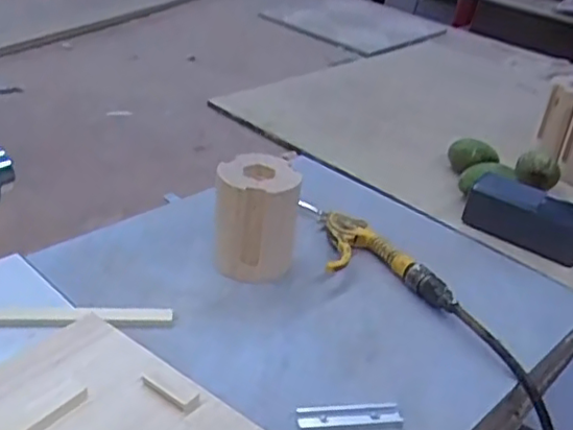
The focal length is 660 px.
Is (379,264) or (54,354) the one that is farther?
(379,264)

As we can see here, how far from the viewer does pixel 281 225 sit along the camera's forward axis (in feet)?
2.008

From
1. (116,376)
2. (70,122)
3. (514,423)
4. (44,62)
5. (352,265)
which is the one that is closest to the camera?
(116,376)

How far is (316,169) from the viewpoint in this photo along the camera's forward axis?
2.770ft

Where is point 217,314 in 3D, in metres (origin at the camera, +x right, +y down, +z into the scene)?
(-0.061, 0.088, 0.580)

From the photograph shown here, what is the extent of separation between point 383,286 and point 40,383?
332mm

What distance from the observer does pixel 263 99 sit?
3.449 feet

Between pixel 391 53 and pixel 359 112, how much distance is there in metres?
0.428

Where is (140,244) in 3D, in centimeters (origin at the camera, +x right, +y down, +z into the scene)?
(-14.8, 3.0, 66.7)

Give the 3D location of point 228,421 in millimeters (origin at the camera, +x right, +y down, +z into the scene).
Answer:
(-39, 139, 444)

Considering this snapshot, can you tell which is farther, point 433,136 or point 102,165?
point 433,136

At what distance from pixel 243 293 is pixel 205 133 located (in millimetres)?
350

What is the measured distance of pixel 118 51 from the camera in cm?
122.5

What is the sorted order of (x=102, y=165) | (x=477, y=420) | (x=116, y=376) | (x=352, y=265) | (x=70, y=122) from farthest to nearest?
(x=70, y=122) → (x=102, y=165) → (x=352, y=265) → (x=477, y=420) → (x=116, y=376)

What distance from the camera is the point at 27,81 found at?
993mm

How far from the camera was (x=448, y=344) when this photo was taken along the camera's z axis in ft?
1.911

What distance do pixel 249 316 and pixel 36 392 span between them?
0.202 metres

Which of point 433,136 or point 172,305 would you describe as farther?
point 433,136

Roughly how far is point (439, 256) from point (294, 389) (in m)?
0.292

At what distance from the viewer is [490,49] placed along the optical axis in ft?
4.229

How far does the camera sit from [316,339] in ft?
1.873

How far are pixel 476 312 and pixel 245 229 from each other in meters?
0.261

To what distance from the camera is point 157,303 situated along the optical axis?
58.7 centimetres
